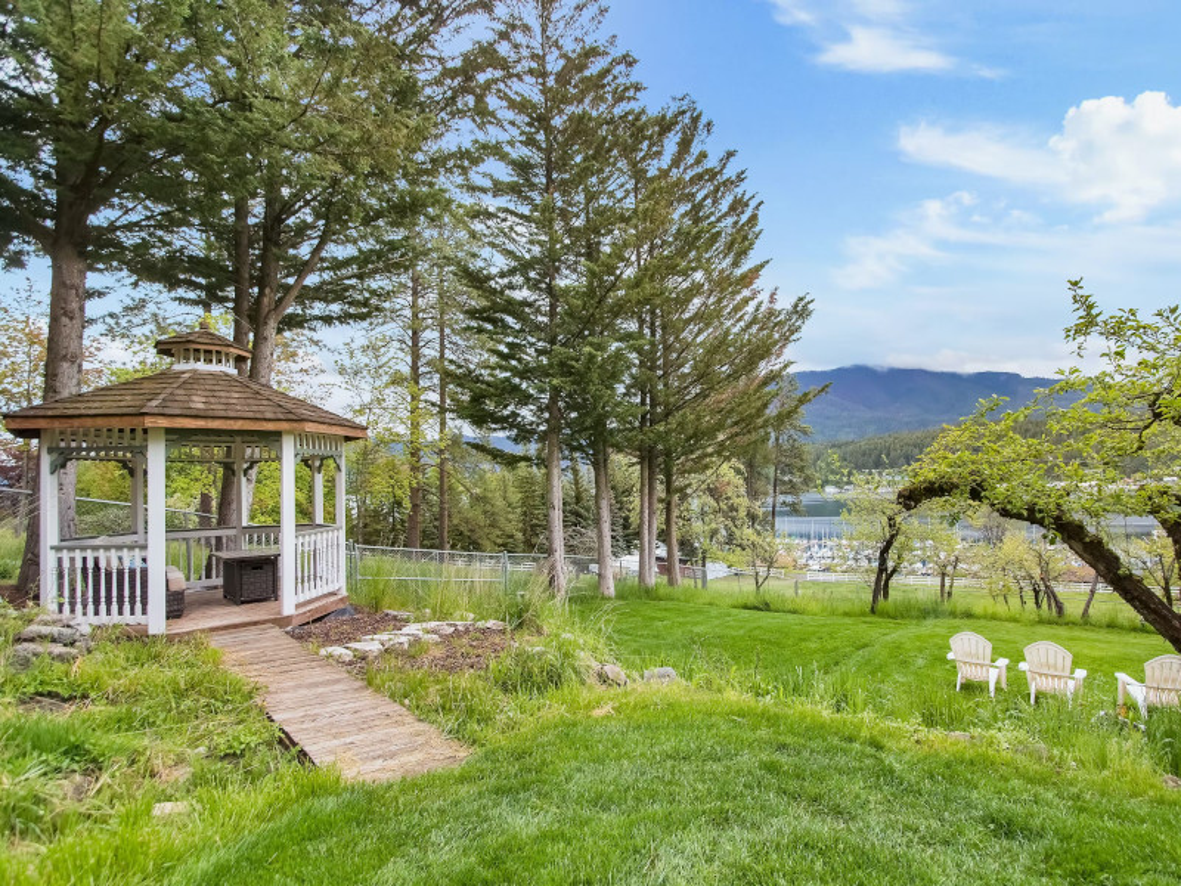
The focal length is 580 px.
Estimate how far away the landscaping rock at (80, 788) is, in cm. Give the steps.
Edges: (61, 784), (95, 784)
Real size ≈ 17.2 cm
Size in the image = 95 - 61 = 34 px
Distance from the camera = focal length × real size / size in the image = 580 × 17.2 / 34 = 293.4 cm
